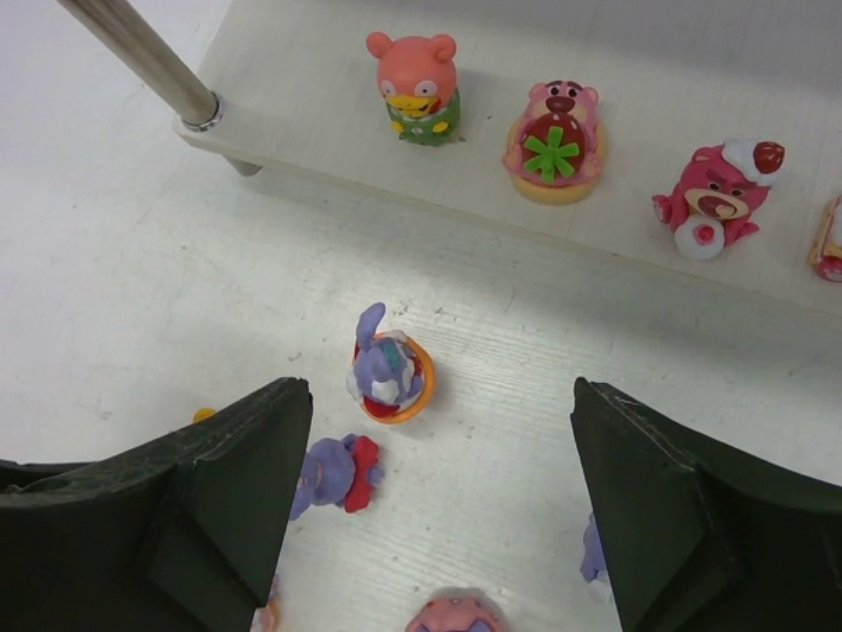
**Question:** Picture this frame reflected across its vertical center line. On which side of the pink round-eared toy at (x=462, y=611), left or right, does the pink bear toy at (x=728, y=178) land?
[1] right [2] left
**Answer:** 2

**Question:** Sweeping the gripper from the image's right edge toward its left edge, which object does it meet first, the pink bear toy at (x=728, y=178) or the green flower at (x=549, y=162)?
[1] the green flower [2] the pink bear toy
**Answer:** 2

**Question:** If you stuck a marker halfway between the salmon toy at (x=415, y=67) and the green flower at (x=549, y=162), which side of the marker would the salmon toy at (x=415, y=67) be on, left or right?
[1] right [2] left
**Answer:** 2

